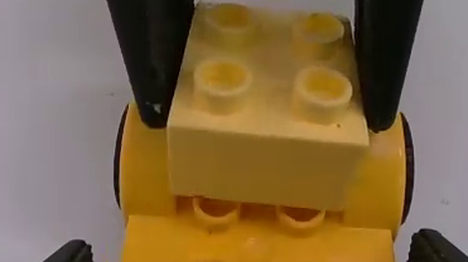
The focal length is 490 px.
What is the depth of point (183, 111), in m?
0.08
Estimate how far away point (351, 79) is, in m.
0.09
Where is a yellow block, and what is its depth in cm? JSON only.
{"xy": [268, 126], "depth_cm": 7.9}
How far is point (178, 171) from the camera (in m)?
0.09
